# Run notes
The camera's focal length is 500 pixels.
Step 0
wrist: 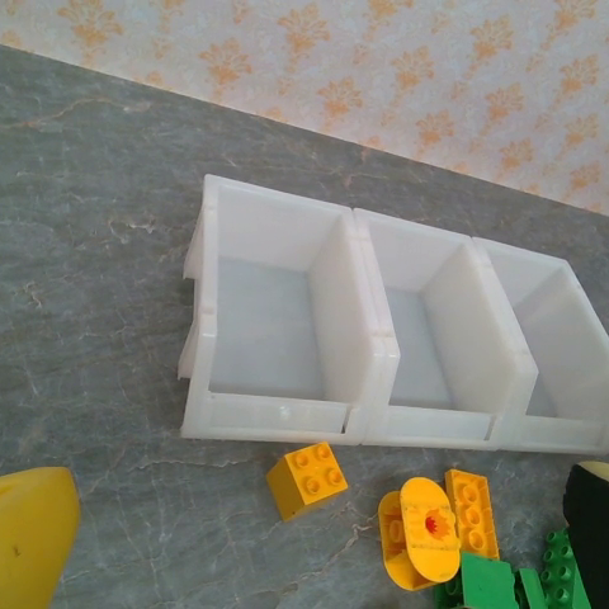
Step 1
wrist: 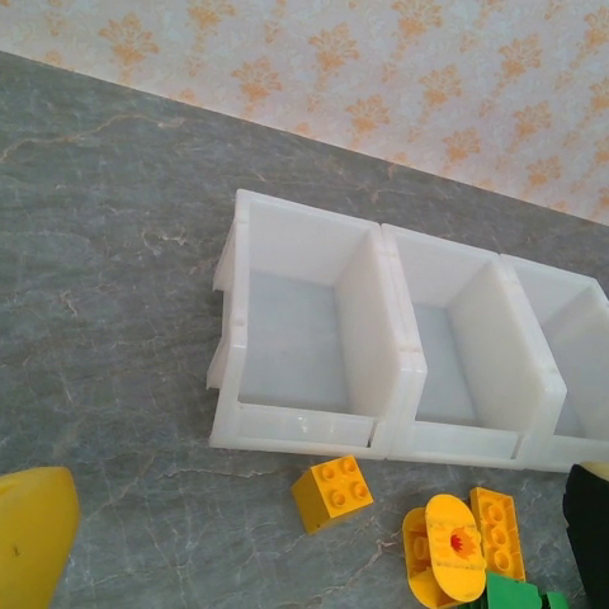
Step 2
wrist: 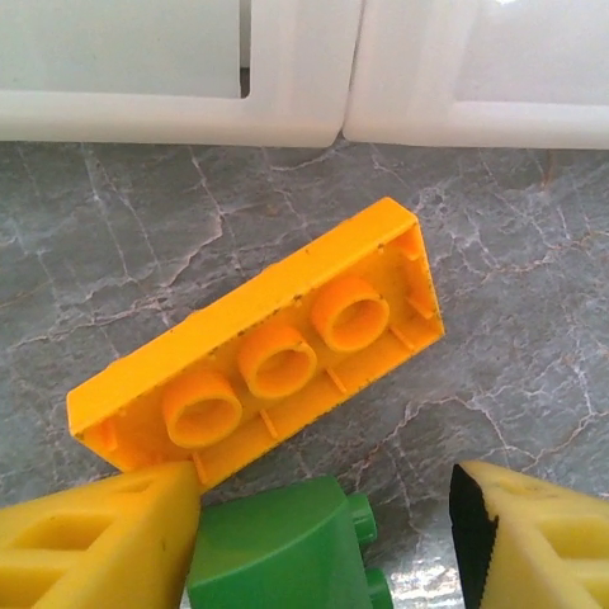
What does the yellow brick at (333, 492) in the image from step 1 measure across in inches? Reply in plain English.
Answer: The yellow brick at (333, 492) in the image from step 1 is approximately 1.8 in in width.
